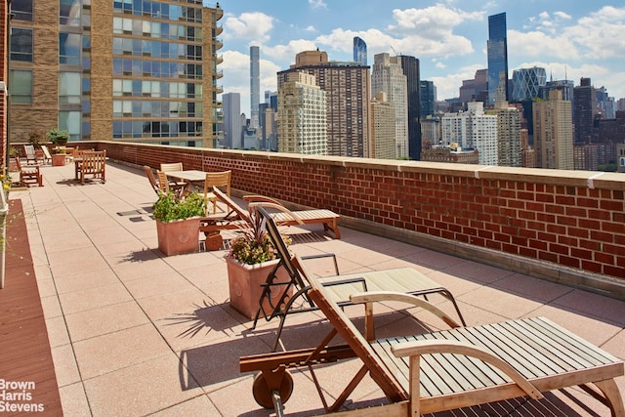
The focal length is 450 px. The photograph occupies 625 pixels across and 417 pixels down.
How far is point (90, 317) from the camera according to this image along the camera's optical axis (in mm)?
4023

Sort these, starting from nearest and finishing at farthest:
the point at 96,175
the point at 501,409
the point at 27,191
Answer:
the point at 501,409
the point at 27,191
the point at 96,175

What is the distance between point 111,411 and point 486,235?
446cm

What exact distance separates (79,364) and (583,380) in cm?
314

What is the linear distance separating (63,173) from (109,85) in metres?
36.3

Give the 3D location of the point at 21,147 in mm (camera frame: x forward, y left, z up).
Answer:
(25203, 16121, 3360)

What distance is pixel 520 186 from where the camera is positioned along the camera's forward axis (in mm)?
5145

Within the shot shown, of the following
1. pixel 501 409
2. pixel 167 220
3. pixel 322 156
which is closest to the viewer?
pixel 501 409

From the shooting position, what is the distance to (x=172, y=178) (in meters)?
10.5

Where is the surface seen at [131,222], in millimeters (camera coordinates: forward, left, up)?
(8422, 3359, -254)

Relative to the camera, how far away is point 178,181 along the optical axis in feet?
33.1

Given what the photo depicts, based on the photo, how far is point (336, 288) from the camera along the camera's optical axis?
12.0 feet

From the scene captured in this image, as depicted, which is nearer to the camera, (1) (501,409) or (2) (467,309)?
(1) (501,409)

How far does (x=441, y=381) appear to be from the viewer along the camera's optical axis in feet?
7.27

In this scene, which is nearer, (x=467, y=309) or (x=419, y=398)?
(x=419, y=398)

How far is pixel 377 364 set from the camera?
210 cm

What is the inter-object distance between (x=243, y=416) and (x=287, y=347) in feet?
2.81

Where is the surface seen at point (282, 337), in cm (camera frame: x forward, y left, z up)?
(356, 23, -101)

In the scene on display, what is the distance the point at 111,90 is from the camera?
50.4m

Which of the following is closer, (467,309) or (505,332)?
(505,332)

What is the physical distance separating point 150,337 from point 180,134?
56.3m

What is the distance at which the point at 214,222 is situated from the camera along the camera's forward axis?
643 cm

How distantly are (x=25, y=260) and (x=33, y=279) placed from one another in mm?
845
